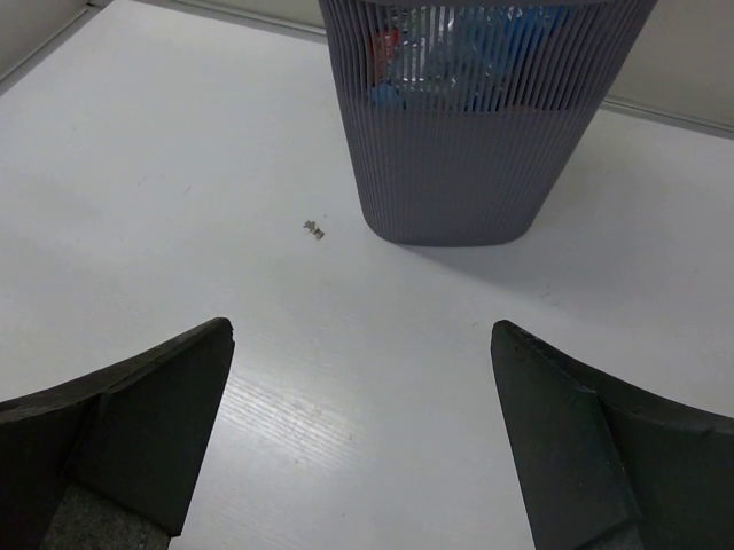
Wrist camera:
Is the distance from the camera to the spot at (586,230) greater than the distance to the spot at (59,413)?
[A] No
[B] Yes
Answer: B
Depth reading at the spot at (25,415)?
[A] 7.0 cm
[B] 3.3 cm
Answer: A
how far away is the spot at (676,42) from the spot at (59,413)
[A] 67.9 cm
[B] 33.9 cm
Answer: A
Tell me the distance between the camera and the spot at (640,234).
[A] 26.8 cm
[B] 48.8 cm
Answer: B
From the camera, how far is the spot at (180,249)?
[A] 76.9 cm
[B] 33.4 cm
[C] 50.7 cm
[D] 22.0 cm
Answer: C
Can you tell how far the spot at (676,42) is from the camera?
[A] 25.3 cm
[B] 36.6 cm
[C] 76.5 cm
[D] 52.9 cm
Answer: D
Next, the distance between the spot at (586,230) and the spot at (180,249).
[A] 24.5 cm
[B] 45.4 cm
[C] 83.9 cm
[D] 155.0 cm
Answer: B
